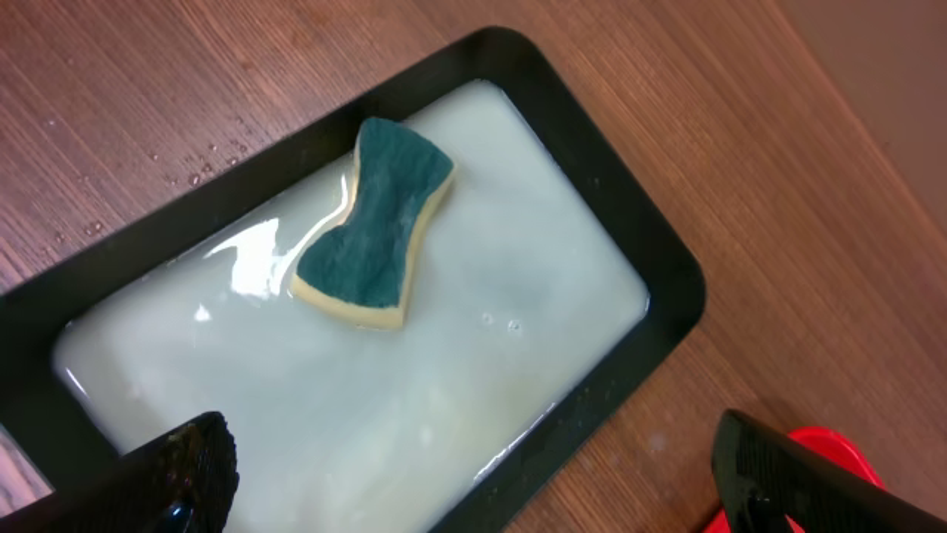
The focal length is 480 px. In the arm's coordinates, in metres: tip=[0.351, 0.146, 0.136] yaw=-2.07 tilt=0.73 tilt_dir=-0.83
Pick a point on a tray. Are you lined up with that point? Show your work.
Tray: pixel (494, 57)
Going straight down, the gripper lands at: (384, 400)
Gap right in the picture ≈ 0.049 m
Gap up in the picture ≈ 0.186 m
Picture right, in the arm's axes = (cos(yaw), sin(yaw)) = (cos(-2.07), sin(-2.07)) = (-0.479, -0.878)
Picture up, in the arm's axes = (-sin(yaw), cos(yaw)) = (0.878, -0.479)
Move = gap right × picture right + gap up × picture up = 0.049 × (-0.479, -0.878) + 0.186 × (0.878, -0.479) = (0.140, -0.132) m
Goal = tip + move = (0.351, 0.146) + (0.140, -0.132) = (0.491, 0.014) m
Distance to move = √(0.140² + (-0.132)²) = 0.192 m
Lined up (within 0.02 m)? 0.192 ≥ 0.02, so no
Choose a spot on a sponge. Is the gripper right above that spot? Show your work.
Sponge: pixel (357, 264)
Going straight down, the gripper lands at: (384, 400)
Gap right in the picture ≈ -0.018 m
Gap up in the picture ≈ 0.060 m
Picture right, in the arm's axes = (cos(yaw), sin(yaw)) = (cos(-2.07), sin(-2.07)) = (-0.479, -0.878)
Picture up, in the arm's axes = (-sin(yaw), cos(yaw)) = (0.878, -0.479)
Move = gap right × picture right + gap up × picture up = -0.018 × (-0.479, -0.878) + 0.060 × (0.878, -0.479) = (0.061, -0.013) m
Goal = tip + move = (0.351, 0.146) + (0.061, -0.013) = (0.412, 0.133) m
Distance to move = √(0.061² + (-0.013)²) = 0.062 m
Lined up (within 0.02 m)? 0.062 ≥ 0.02, so no
